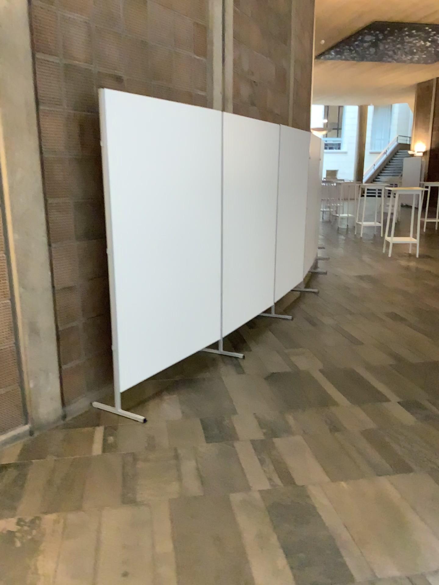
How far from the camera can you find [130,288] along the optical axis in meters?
3.06

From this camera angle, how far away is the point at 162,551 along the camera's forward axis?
197 cm

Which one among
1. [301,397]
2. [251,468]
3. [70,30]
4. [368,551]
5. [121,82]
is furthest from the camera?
[301,397]

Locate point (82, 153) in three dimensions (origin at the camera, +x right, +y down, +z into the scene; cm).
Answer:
(-83, -83, 293)

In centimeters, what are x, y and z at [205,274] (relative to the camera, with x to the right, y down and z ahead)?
(-11, -13, 379)

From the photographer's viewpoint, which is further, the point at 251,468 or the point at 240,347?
the point at 240,347

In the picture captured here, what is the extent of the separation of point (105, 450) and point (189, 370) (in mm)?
1191

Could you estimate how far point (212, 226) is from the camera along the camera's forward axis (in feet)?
12.4

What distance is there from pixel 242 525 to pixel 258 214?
3000 millimetres

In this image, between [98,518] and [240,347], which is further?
[240,347]

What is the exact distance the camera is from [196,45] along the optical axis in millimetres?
3746

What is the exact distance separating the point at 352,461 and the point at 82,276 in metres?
1.91

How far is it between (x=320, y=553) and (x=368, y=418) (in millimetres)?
1221

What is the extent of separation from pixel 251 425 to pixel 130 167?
1.71 m

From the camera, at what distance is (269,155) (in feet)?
15.4

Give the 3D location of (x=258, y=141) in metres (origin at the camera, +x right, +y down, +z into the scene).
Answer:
(0.34, -1.34, 4.39)

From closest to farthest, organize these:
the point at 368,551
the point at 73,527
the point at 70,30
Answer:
1. the point at 368,551
2. the point at 73,527
3. the point at 70,30

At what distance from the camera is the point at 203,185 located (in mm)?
3605

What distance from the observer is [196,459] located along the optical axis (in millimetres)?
2600

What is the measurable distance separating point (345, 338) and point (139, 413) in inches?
85.5

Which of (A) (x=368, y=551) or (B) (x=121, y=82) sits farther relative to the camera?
(B) (x=121, y=82)

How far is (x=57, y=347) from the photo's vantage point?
292 centimetres

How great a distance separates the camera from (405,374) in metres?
3.69
